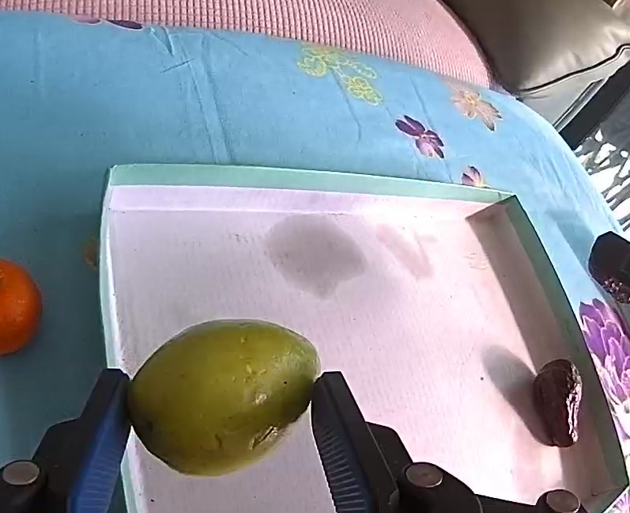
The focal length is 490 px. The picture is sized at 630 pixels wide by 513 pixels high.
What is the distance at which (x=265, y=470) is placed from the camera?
18.9 centimetres

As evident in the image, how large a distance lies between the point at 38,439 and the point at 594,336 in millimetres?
396

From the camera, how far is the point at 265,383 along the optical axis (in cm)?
10.9

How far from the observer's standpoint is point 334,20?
46.7 centimetres

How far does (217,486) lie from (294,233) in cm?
14.0

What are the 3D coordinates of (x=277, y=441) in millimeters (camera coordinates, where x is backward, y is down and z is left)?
(-114, 46, 8)

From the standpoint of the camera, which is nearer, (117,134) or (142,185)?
(142,185)

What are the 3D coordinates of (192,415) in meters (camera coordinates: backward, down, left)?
(-0.100, 0.035, 0.026)

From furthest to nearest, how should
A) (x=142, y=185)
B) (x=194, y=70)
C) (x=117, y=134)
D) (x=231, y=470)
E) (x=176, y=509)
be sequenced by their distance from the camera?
(x=194, y=70), (x=117, y=134), (x=142, y=185), (x=176, y=509), (x=231, y=470)

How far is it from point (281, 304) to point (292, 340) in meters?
0.115

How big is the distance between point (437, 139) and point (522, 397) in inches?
8.71

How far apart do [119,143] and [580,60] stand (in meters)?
0.657

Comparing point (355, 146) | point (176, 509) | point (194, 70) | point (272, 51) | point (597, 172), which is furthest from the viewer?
point (597, 172)

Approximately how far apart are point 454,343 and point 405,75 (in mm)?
276

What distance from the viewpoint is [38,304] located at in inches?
6.53

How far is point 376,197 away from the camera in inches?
11.51

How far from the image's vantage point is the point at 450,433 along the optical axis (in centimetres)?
24.3

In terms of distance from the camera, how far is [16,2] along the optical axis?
297 mm

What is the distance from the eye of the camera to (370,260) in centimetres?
28.2

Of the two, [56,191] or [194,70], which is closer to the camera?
[56,191]

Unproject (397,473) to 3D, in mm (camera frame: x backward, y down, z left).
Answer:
(-84, 40, -17)

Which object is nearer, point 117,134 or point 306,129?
point 117,134

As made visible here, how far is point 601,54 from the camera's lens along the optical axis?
603 millimetres
